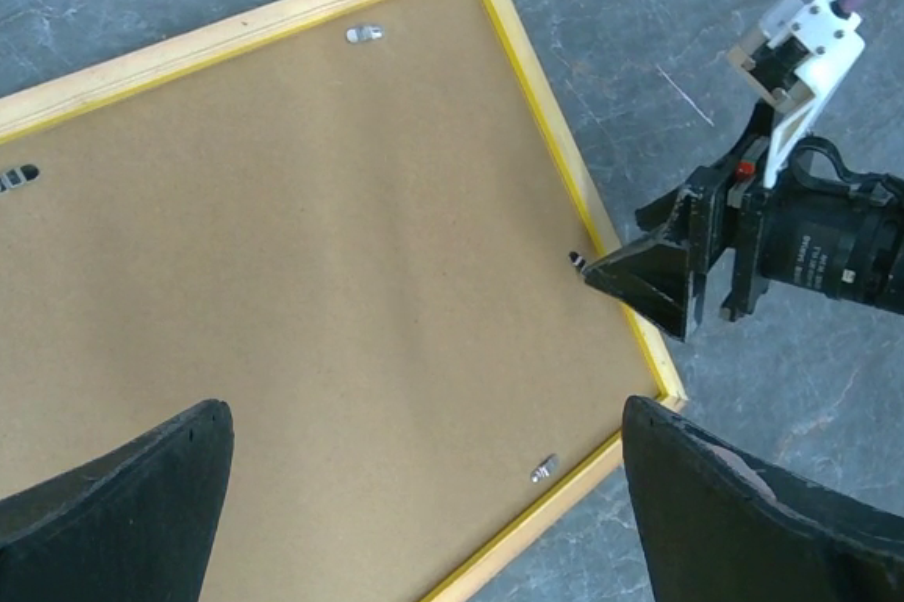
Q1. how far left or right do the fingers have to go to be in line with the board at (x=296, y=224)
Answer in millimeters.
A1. 70 mm left

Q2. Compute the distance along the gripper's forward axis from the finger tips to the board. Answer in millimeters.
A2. ~191 mm

